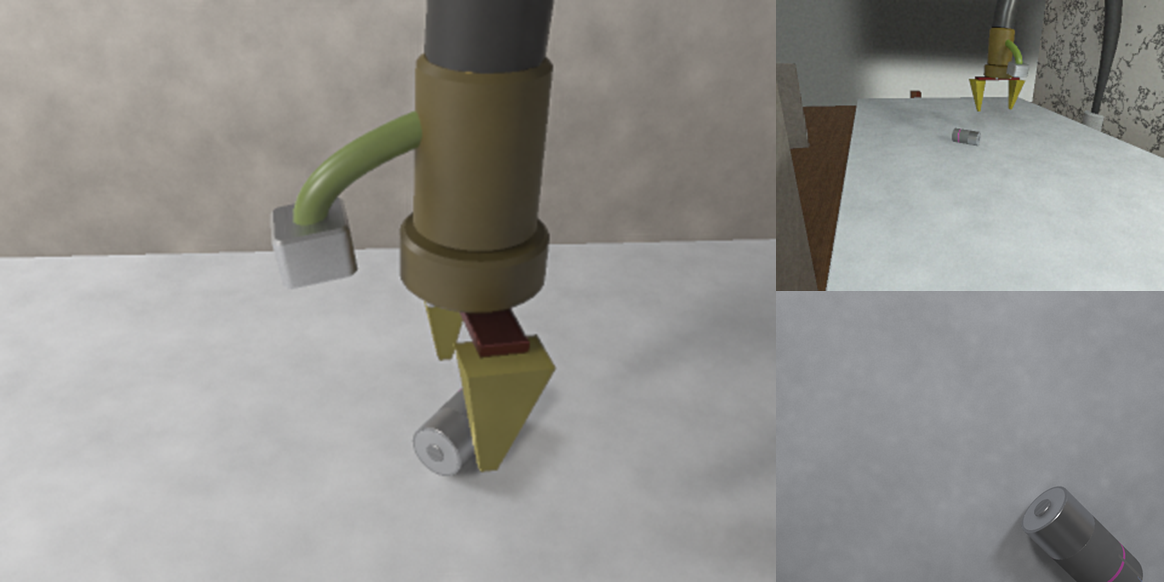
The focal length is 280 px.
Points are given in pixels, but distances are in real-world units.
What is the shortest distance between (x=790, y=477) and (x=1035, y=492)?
0.148 m

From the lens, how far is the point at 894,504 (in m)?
0.174

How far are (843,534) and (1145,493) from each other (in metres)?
0.188

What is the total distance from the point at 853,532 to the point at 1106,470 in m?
0.159

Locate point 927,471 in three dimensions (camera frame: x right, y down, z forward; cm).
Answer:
(-2.5, 2.1, 17.1)

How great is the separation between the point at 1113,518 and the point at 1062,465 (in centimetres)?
4.7

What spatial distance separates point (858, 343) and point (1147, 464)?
183 millimetres

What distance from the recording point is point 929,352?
161mm

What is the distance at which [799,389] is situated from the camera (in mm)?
163

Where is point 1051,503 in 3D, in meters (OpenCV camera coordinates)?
(0.044, 0.036, 0.154)

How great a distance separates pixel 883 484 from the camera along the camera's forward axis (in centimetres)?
17.2

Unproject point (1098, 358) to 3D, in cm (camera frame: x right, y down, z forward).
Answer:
(7.3, -4.4, 16.2)

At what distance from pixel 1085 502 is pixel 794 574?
0.617ft

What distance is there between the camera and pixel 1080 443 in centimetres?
16.9

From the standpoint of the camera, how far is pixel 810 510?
0.570ft

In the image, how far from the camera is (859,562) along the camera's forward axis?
179 millimetres

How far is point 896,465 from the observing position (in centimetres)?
17.0

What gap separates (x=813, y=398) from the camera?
6.47 inches
